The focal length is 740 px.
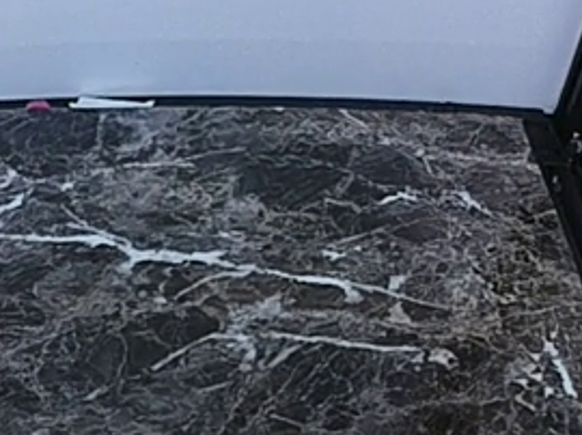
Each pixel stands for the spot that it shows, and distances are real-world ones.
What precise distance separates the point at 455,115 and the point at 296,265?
19.9 centimetres

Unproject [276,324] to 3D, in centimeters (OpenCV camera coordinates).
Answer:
(-0.8, 5.9, 40.8)

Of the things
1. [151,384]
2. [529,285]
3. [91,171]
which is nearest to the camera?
[151,384]

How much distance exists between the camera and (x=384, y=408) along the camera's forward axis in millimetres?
376

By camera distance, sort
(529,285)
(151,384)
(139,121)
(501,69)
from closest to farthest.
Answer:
(151,384)
(529,285)
(139,121)
(501,69)

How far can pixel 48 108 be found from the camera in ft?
1.736

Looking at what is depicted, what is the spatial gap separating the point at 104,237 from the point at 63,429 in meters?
0.132

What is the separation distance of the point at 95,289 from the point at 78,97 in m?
0.206

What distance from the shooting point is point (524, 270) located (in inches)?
17.71

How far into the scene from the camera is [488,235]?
467 mm

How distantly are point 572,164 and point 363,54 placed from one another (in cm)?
18.2

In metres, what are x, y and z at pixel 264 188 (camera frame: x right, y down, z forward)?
(-0.018, -0.019, 0.482)

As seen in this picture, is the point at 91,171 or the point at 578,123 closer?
the point at 91,171

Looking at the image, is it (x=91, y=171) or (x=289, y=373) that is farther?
(x=91, y=171)

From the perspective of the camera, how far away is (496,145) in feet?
1.743

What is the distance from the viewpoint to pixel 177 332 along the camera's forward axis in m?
0.400

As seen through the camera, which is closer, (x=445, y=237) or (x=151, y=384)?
(x=151, y=384)

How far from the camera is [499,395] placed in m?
0.385

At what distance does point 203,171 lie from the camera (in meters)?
0.489

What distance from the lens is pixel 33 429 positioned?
1.150 ft

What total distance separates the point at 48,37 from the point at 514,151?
13.94 inches

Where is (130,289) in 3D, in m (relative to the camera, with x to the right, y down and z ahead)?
(-0.092, 0.041, 0.417)

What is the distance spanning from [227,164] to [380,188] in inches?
4.06
